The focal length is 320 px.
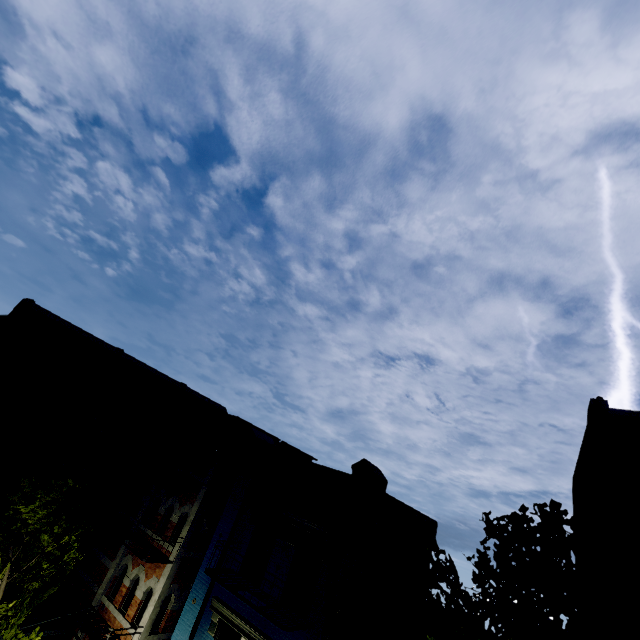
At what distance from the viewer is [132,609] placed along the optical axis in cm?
1167

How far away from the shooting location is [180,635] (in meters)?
9.96

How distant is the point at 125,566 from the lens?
13.1m

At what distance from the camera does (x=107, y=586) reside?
1267 centimetres

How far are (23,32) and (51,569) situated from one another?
372 feet

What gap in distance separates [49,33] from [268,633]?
11906 cm

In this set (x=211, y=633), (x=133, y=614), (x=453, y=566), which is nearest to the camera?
(x=453, y=566)

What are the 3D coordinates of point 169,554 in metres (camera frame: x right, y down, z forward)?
(-5.74, 8.95, 12.21)

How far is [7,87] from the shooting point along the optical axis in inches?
2990

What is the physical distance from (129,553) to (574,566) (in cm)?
1536

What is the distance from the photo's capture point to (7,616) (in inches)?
339

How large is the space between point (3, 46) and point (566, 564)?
120775 millimetres

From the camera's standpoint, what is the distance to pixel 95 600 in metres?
12.5

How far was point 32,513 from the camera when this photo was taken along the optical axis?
9.13 m

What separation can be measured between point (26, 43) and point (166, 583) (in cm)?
11511

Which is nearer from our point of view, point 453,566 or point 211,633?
point 453,566

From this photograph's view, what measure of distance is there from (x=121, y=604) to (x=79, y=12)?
11705 cm

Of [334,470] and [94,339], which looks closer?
[334,470]

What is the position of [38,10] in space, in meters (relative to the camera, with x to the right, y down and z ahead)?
(-63.78, -70.12, 72.50)

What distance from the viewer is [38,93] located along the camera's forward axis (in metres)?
79.8

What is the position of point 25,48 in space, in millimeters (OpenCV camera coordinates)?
(-68621, -63262, 74562)

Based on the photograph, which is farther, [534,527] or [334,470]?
[334,470]

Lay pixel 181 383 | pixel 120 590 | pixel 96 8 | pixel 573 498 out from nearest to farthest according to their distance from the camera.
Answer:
1. pixel 120 590
2. pixel 573 498
3. pixel 181 383
4. pixel 96 8
